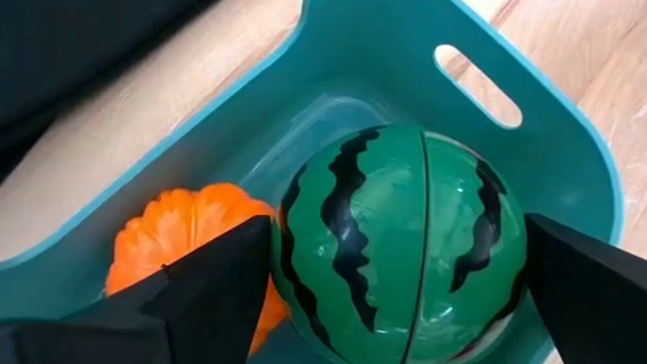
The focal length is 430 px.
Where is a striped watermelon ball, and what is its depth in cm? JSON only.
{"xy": [399, 240], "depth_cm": 8.3}
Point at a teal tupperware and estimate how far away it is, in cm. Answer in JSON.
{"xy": [353, 77], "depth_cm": 15.8}
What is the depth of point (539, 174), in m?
0.129
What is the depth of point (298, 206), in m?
0.092
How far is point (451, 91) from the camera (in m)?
0.138
